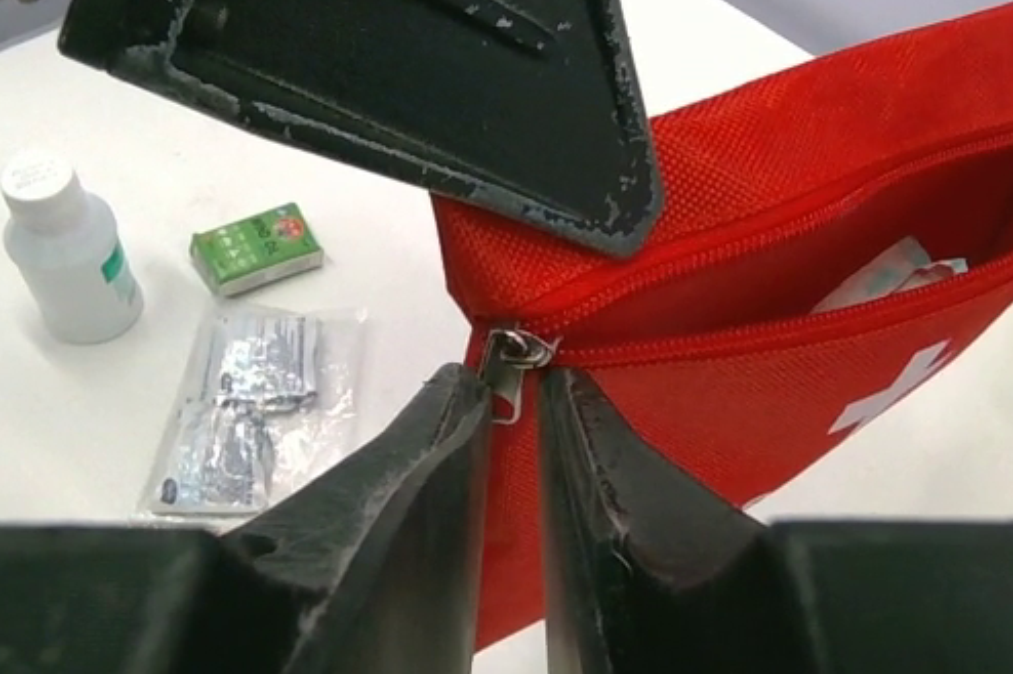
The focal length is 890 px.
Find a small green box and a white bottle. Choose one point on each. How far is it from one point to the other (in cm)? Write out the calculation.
Small green box: at (263, 248), depth: about 45.4 cm
White bottle: at (58, 238), depth: about 37.2 cm
Gap in the image plane: about 6.3 cm
Depth gap = 45.4 - 37.2 = 8.2 cm
Distance = sqrt(gap in the image plane^2 + depth gap^2) = sqrt(6.3^2 + 8.2^2) = 10.3 cm
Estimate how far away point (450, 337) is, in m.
0.458
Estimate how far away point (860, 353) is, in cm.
16.5
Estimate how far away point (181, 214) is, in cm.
48.2
